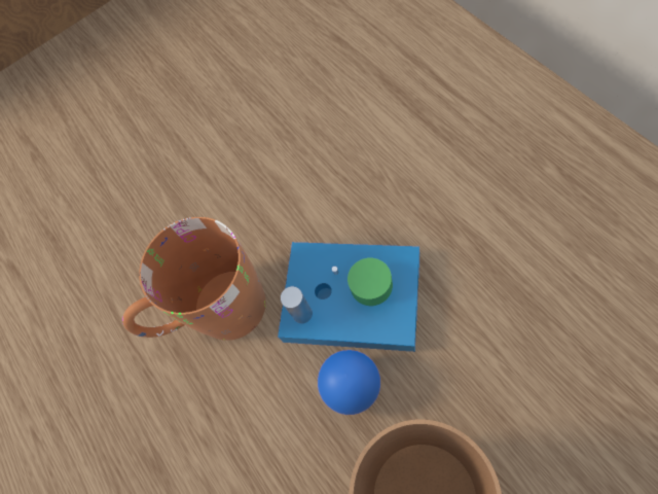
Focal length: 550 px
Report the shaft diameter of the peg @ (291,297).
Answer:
20 mm.
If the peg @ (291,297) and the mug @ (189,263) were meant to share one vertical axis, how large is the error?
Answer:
83 mm.
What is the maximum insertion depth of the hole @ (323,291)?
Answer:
15 mm.
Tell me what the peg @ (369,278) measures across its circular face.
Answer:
42 mm.
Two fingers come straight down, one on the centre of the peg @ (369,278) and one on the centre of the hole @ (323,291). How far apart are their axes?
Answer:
48 mm.
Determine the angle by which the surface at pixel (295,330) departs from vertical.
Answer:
90 deg.
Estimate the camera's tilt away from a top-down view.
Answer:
26 deg.
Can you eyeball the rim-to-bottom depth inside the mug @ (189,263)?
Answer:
109 mm.
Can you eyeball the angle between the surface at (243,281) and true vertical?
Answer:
1 deg.
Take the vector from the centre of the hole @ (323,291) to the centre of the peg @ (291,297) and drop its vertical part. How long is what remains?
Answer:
30 mm.
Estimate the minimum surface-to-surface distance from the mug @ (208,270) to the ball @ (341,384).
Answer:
84 mm.
